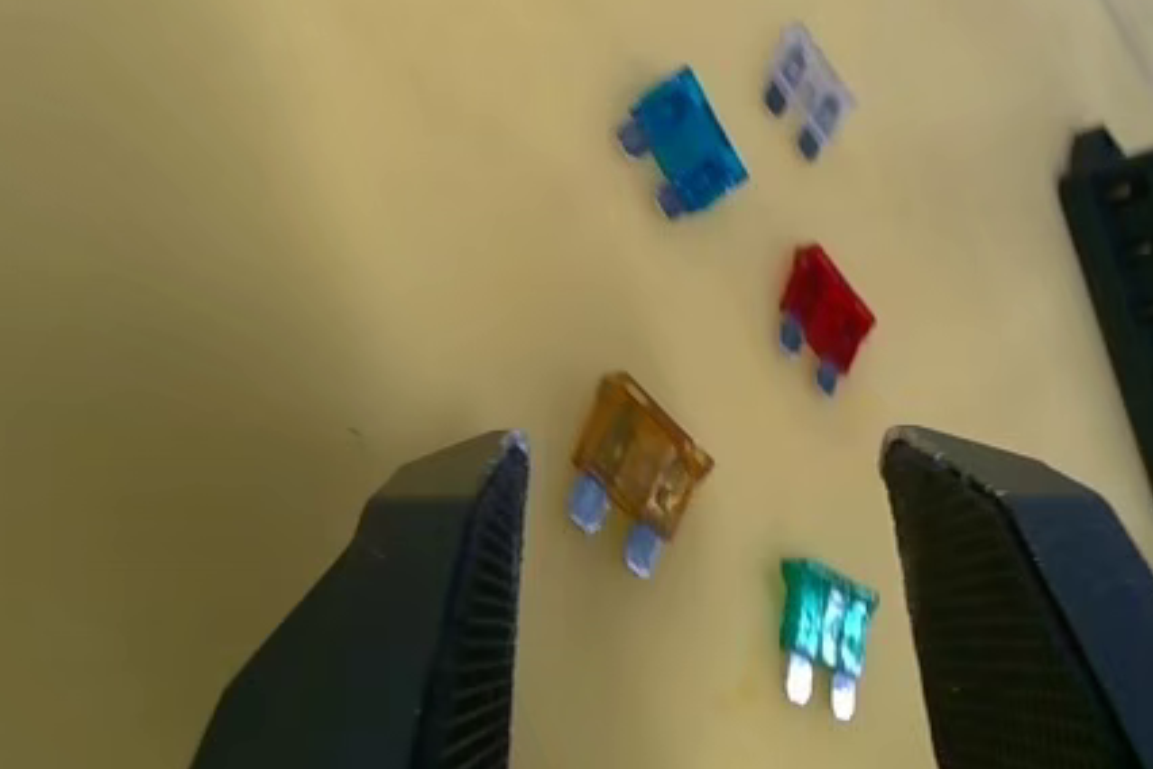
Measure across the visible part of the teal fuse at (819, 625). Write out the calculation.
Real size ~ 1.8 cm
Edge pixels: (803, 701), (832, 569)
Apparent size = sqrt((832 - 803)**2 + (701 - 569)**2) = 135 px
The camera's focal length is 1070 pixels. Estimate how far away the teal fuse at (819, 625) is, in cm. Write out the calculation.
Depth = focal length * real size / apparent size = 1070 * 1.8 / 135 = 14.3 cm
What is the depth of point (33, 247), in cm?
9.3
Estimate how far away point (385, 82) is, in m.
0.122
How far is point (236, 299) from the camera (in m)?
0.105
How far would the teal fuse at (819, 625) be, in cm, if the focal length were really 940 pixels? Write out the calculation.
Depth = focal length * real size / apparent size = 940 * 1.8 / 135 = 12.5 cm
